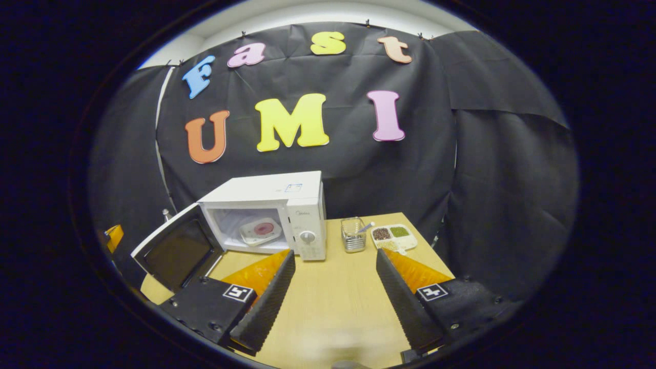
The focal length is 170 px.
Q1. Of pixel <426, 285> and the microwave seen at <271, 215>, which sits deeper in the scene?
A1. microwave seen at <271, 215>

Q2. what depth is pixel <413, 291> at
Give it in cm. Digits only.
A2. 7.0

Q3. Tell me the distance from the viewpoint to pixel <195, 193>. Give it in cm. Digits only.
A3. 75.6

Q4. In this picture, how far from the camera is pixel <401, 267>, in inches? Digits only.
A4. 4.0

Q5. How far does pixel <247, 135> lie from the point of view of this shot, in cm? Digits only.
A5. 69.1

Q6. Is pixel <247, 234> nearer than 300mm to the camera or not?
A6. No

